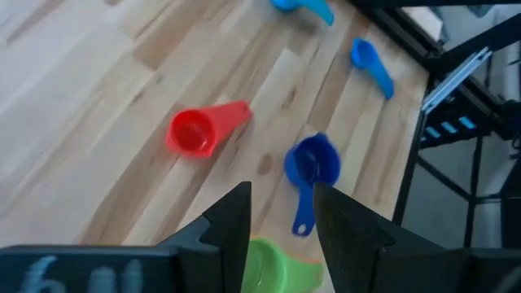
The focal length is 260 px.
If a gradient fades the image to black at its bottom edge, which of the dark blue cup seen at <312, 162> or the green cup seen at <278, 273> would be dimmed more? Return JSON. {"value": "the green cup"}
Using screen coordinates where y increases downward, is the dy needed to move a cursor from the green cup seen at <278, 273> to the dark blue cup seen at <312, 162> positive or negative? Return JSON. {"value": "negative"}
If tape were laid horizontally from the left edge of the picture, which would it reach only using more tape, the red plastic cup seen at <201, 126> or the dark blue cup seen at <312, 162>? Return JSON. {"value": "the dark blue cup"}
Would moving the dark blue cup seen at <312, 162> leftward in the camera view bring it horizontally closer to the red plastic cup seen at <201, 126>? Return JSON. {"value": "yes"}
